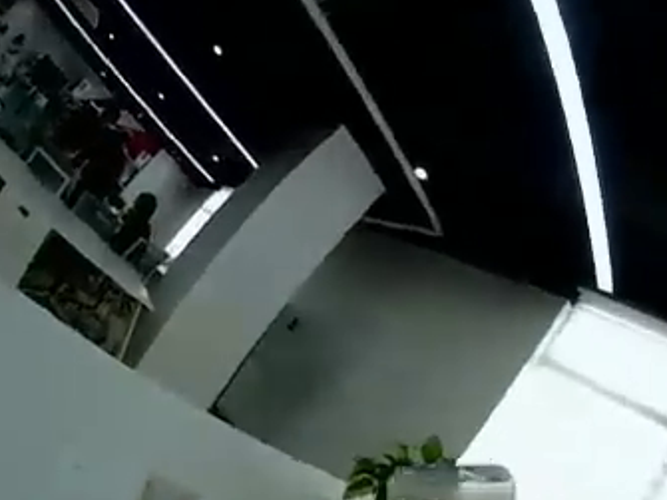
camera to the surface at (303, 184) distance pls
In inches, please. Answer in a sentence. The estimated depth of the surface at (303, 184) from the camera is 118.6 inches.
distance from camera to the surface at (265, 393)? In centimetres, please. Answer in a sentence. The surface at (265, 393) lies at roughly 349.6 centimetres from the camera.
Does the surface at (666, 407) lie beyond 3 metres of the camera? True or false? false
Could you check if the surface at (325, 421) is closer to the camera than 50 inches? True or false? false
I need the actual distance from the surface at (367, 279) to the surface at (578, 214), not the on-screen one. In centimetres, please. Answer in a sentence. The estimated distance from the surface at (578, 214) to the surface at (367, 279) is 195.2 centimetres.
